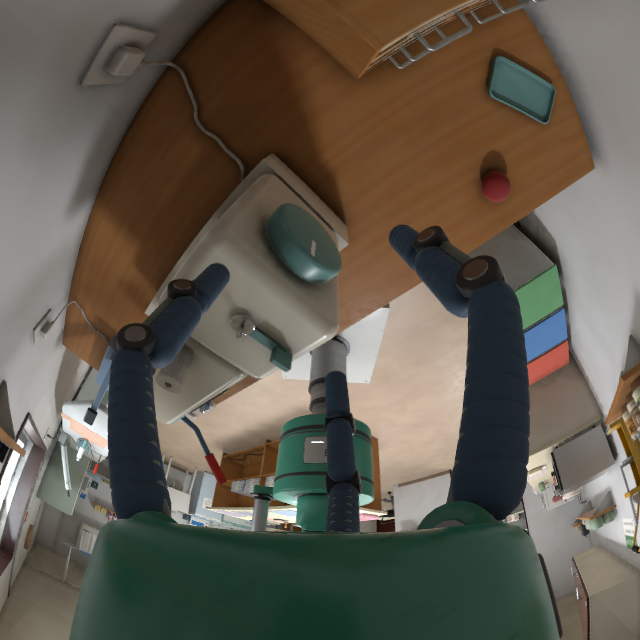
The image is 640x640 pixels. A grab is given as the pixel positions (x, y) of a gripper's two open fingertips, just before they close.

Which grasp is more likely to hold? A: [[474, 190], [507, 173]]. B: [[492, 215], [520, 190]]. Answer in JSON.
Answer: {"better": "A", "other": "misses"}

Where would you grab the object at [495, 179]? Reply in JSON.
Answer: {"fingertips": [[483, 202], [502, 166]]}

